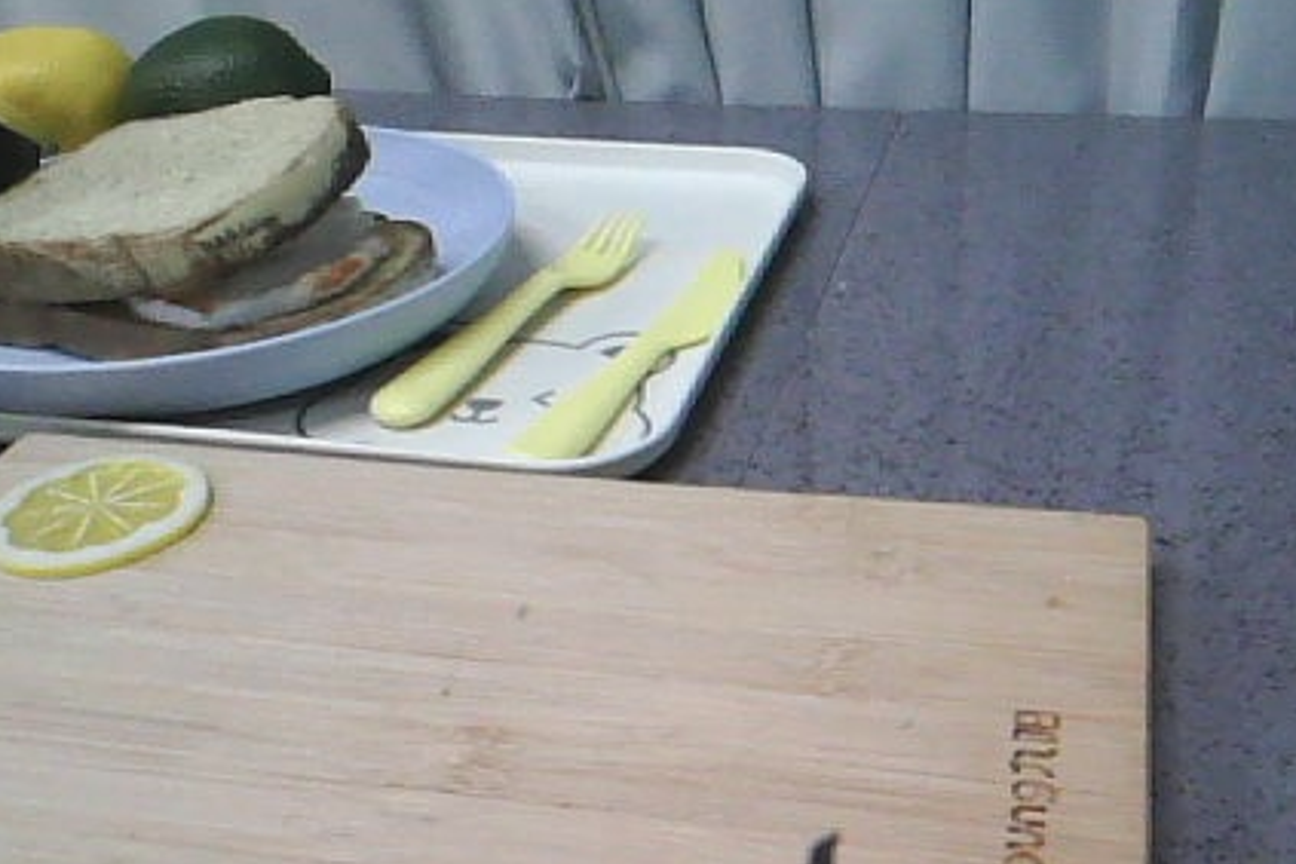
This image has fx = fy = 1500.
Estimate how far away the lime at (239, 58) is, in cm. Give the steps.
Actual size ≈ 7.1 cm
Edges: (130, 73), (304, 50)
Apparent size = √((304 − 130)² + (73 − 50)²) = 176 px
Depth = focal length × actual size ÷ apparent size = 1500 × 7.1 ÷ 176 = 60.5 cm
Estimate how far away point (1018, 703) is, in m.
0.337
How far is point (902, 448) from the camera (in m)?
0.463
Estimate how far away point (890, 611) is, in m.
0.366
